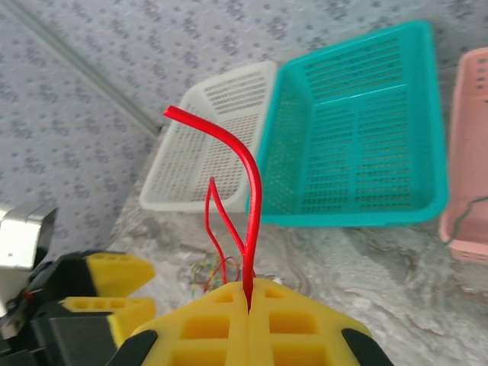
Seen from the camera, of the teal basket near (353, 150) and the pink basket near (468, 144) the further one is the teal basket.
Width-wise, the teal basket near (353, 150) comes in at 259 mm.
The camera sees the white basket near (231, 99) at a depth of 738 mm.
